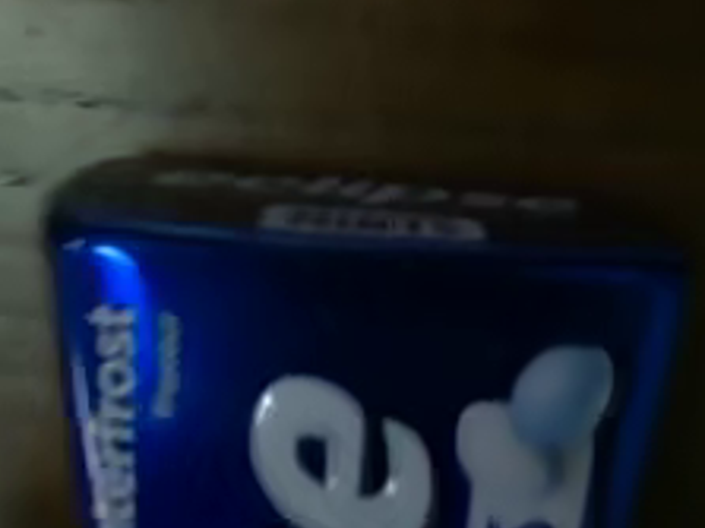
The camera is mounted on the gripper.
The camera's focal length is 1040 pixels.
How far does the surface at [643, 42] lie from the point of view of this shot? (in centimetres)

7.9 centimetres.

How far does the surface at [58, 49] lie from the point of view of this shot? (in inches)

3.1 inches.

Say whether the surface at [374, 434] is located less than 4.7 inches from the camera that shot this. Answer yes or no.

Yes.

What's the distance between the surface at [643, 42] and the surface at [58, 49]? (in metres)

0.043 metres.

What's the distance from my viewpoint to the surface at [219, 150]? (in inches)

3.2 inches.

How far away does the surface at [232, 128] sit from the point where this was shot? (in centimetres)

8.1 centimetres.

